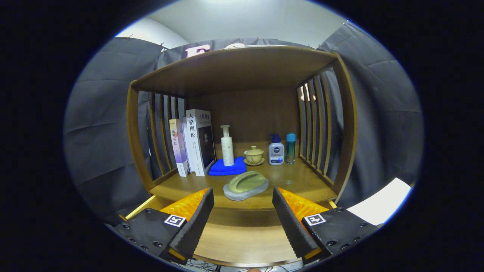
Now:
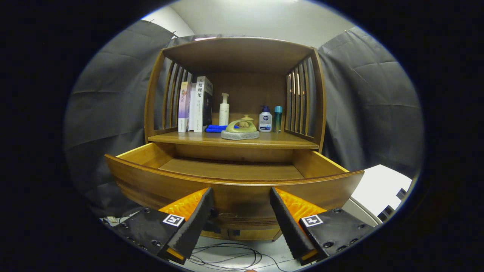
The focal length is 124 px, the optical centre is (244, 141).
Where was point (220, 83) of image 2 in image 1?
[219, 108]
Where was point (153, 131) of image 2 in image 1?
[152, 181]
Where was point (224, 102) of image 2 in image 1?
[226, 135]
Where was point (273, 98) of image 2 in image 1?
[283, 121]
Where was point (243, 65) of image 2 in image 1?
[241, 84]
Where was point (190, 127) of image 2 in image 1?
[191, 169]
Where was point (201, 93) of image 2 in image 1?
[195, 133]
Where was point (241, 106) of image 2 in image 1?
[246, 135]
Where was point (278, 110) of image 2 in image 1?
[291, 139]
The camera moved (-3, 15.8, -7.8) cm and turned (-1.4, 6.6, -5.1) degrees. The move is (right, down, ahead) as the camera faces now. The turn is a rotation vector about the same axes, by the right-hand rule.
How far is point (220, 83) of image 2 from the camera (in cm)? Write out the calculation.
Same point in image 1: (219, 108)
Lens distortion: too large to triangulate
Depth by eye ≈ 59.9 cm
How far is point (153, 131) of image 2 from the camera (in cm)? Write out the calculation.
Same point in image 1: (152, 181)
Lens distortion: too large to triangulate
Depth by eye ≈ 33.6 cm
